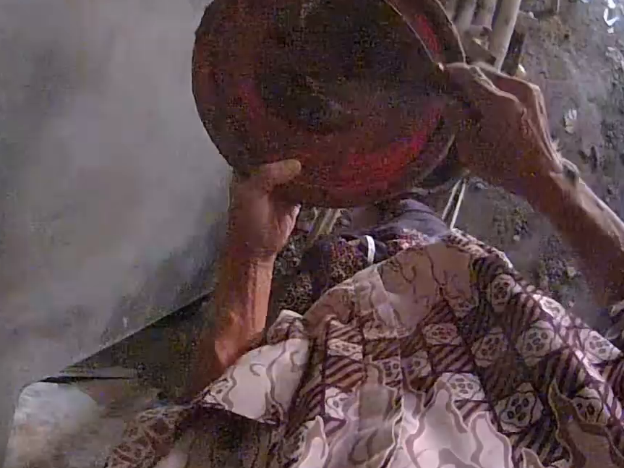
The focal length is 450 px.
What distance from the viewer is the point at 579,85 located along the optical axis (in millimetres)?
2498

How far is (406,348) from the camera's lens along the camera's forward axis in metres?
0.318

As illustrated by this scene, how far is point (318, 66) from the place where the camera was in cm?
44.9

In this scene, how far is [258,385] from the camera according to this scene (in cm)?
31.5

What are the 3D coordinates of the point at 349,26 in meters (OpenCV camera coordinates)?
(0.047, -0.223, 0.448)

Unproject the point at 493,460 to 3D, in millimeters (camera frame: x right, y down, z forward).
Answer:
(99, 118, 199)

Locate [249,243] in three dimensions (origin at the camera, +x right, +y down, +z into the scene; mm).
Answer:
(-65, 10, 462)

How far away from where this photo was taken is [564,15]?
249.2cm

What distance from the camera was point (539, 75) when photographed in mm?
2540

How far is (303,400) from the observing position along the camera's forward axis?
28.4 cm

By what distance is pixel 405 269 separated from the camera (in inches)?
17.25

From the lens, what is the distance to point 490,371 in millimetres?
270
